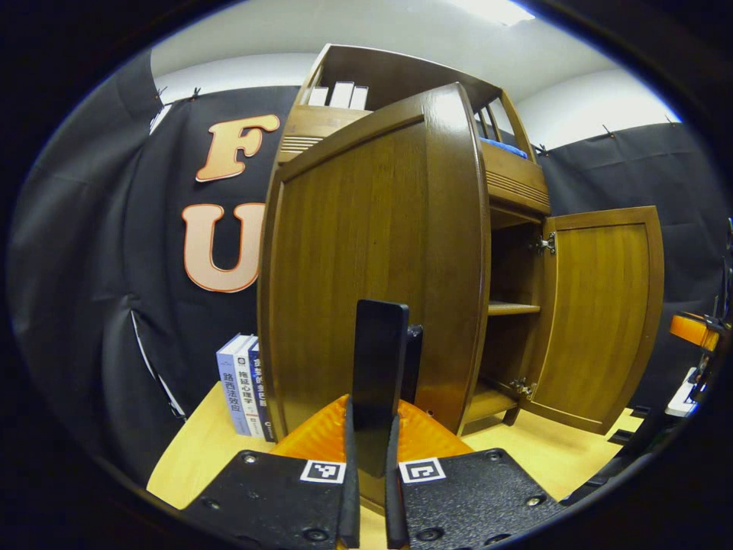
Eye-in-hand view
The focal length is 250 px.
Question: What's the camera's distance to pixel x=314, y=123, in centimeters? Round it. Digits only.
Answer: 31

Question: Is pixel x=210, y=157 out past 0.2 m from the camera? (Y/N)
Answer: Y

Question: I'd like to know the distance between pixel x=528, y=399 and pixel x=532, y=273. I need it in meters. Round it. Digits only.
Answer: 0.34

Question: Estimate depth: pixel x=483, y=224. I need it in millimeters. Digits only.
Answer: 118

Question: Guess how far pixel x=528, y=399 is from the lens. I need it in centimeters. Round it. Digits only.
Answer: 40

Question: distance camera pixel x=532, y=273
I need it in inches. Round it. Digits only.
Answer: 18

